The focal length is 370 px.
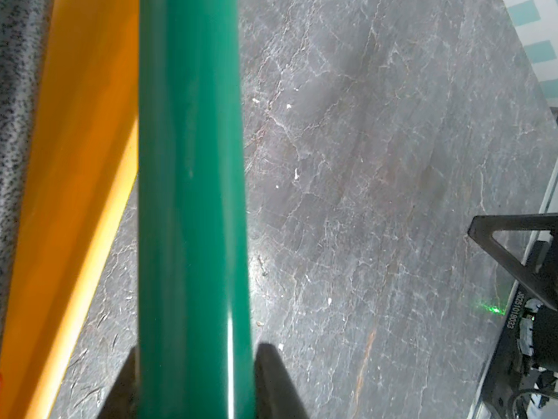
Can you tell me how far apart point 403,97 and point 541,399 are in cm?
39.4

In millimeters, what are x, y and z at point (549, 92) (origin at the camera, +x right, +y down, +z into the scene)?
(383, -165, 621)

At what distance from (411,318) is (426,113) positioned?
179mm

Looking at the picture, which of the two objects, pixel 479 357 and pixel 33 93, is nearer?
pixel 33 93

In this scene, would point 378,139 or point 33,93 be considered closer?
point 33,93

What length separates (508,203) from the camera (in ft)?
1.617

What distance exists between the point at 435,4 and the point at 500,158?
0.601ft

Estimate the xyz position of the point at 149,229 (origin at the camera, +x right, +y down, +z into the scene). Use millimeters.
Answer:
(-22, 3, 62)

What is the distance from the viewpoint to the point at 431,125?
0.396m

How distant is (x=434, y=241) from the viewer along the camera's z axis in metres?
0.398

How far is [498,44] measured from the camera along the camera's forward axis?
483mm

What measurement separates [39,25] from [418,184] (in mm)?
345

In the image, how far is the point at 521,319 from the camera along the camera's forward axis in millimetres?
486

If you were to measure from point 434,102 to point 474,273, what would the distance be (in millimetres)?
171

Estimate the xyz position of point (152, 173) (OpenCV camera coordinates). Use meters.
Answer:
(-0.022, -0.006, 0.062)

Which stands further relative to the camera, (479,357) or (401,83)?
(479,357)

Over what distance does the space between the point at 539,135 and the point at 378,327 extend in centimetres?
36.6

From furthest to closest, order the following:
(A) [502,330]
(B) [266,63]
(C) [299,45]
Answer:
(A) [502,330]
(C) [299,45]
(B) [266,63]

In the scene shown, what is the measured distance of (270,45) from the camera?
26.6 cm

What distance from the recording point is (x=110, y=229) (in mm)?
130

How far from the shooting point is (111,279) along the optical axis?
0.658 feet

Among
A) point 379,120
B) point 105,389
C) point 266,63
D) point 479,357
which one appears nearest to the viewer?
point 105,389

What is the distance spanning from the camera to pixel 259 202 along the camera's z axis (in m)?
0.264
